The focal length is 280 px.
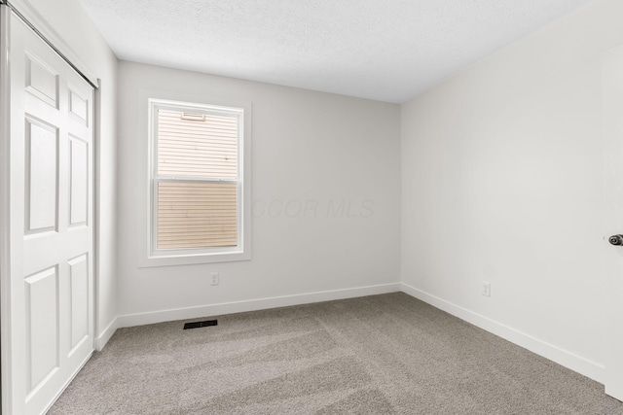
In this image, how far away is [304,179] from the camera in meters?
3.27

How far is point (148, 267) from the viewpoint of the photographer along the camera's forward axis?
2.71 m

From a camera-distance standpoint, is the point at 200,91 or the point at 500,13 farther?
the point at 200,91

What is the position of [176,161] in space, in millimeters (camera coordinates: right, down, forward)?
(-1371, -465, 2879)

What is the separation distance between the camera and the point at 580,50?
192 centimetres

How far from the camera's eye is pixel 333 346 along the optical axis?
227cm

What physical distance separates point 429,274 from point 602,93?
85.0 inches

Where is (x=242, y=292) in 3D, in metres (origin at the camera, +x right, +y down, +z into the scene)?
(-0.73, 0.91, 3.03)

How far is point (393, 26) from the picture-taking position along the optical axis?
215cm

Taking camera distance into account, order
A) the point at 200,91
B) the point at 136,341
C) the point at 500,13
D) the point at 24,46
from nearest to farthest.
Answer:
the point at 24,46 → the point at 500,13 → the point at 136,341 → the point at 200,91

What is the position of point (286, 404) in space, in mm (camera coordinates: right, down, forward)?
(-141, 1119, 1603)

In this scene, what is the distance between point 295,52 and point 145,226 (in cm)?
213

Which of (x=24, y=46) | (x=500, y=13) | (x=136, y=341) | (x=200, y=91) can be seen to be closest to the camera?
(x=24, y=46)

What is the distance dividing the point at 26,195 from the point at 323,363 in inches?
79.2

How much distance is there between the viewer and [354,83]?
3.11m

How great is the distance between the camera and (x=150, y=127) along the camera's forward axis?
278 centimetres

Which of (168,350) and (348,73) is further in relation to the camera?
(348,73)

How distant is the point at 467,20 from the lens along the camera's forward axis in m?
2.06

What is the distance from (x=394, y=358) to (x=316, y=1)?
2.56m

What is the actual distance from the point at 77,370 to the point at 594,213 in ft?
11.7

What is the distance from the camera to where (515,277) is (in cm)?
235

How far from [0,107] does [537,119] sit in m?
3.27
